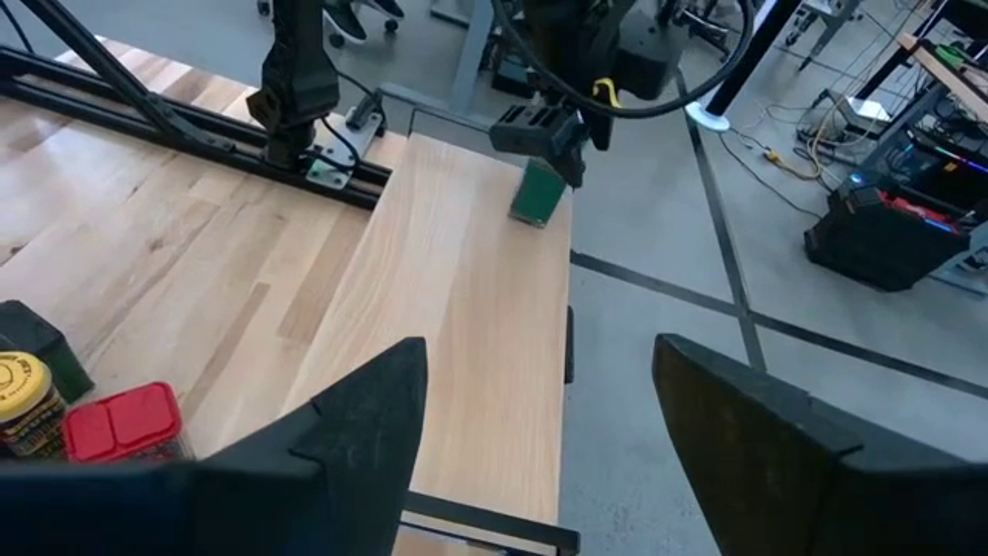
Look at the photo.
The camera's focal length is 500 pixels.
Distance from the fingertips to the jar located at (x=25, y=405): 39.1 cm.
